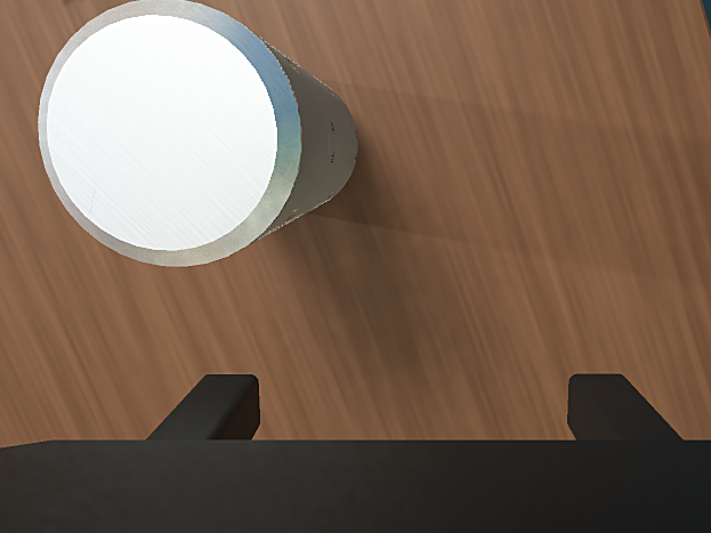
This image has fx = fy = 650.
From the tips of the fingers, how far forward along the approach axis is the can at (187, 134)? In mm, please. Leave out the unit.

7

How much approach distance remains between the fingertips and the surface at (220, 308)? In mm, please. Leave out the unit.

141

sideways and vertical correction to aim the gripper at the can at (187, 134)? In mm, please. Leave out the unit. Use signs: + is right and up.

-44, 51

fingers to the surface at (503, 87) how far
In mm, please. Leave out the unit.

162

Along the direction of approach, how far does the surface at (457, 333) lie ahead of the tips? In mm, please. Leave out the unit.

141

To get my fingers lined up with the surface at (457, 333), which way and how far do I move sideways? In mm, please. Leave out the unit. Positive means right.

18

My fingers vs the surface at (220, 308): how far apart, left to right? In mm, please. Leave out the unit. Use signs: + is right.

-80

